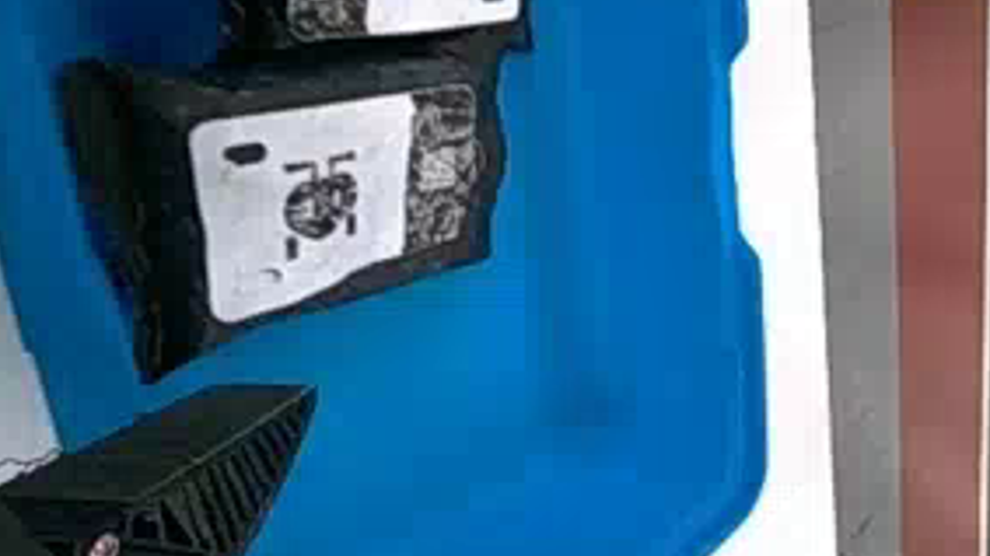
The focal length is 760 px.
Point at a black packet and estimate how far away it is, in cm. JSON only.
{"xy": [288, 173], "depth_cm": 20.5}
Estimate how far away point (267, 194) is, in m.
0.201
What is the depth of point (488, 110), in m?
0.253
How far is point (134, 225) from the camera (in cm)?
19.7
